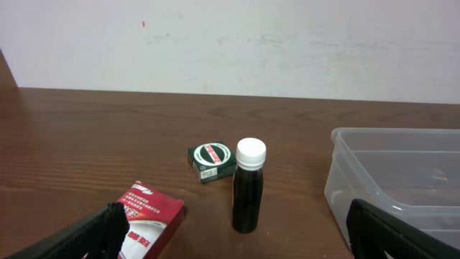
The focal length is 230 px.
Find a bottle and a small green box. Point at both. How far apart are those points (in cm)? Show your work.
Bottle: pixel (251, 150), depth ≈ 22.9 cm
Small green box: pixel (211, 158), depth ≈ 34.9 cm
Gap across the image ≈ 5.5 cm
Depth gap = 34.9 - 22.9 = 12.0 cm
Straight-line distance = √(gap across the image² + depth gap²) = √(5.5² + 12.0²) = 13.2 cm
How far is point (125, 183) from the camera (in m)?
0.335
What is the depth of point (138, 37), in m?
0.546
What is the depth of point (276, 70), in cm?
58.6
